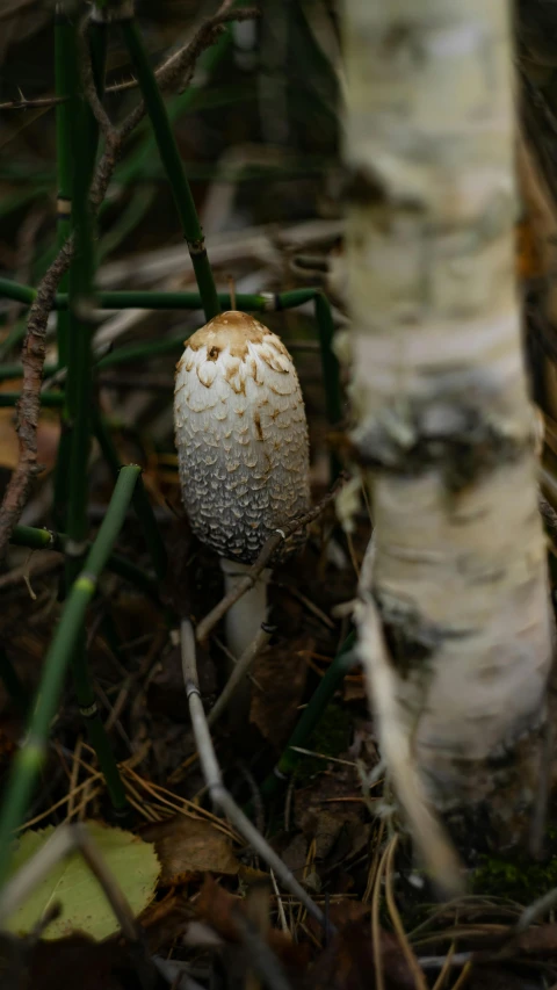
<question>4in of clearance, enough for the mushroom? Answer yes or no.</question>
<answer>yes</answer>
<question>So how long's the mushroom? (Unit: inches) Roughly is fine. Tell me briefly.</question>
<answer>End to end, the mushroom spans about 4in.</answer>
